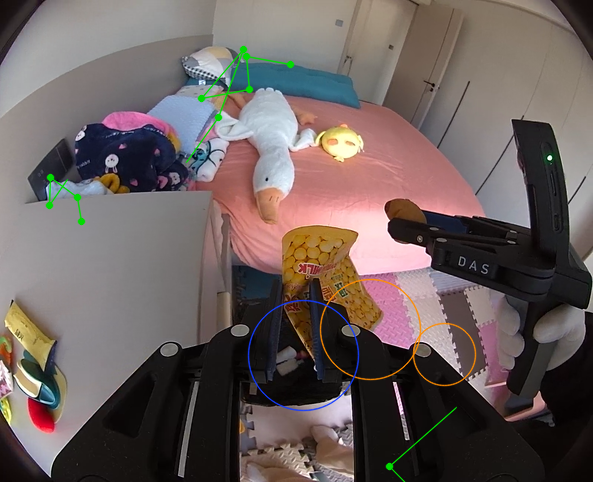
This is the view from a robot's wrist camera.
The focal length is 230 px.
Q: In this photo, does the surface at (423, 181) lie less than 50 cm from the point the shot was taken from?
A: No
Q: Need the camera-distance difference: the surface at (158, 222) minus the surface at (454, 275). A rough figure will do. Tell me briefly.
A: by 16 cm
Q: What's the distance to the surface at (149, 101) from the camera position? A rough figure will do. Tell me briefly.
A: About 82 cm from the camera.
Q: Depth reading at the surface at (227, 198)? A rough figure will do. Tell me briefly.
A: Depth: 72 cm.
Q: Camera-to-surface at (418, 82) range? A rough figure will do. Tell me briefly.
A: Roughly 203 cm from the viewpoint.
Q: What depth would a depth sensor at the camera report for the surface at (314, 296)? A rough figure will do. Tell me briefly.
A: Close to 10 cm.
